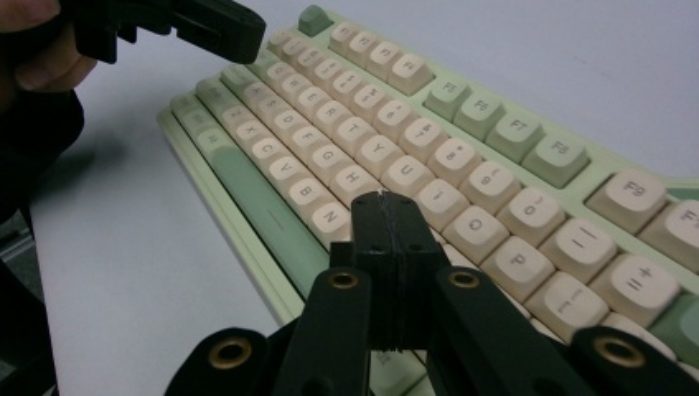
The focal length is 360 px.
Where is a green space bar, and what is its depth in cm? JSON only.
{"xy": [302, 258], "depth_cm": 14.1}
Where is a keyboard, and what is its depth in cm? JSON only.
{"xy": [335, 121], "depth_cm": 18.2}
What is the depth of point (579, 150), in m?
0.134
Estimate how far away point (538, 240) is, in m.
0.126
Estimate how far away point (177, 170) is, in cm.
22.6
